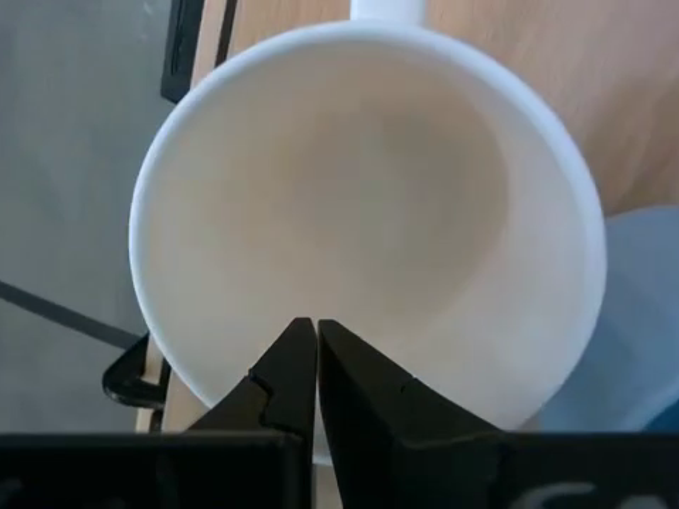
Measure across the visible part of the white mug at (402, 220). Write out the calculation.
Real span ≈ 8.9 cm
Opposite edges: (134, 200), (603, 236)
Span in the image = √((603 − 134)² + (236 − 200)²) = 470 px
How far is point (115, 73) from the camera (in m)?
1.221
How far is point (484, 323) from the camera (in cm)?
11.7
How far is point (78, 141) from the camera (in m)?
1.317
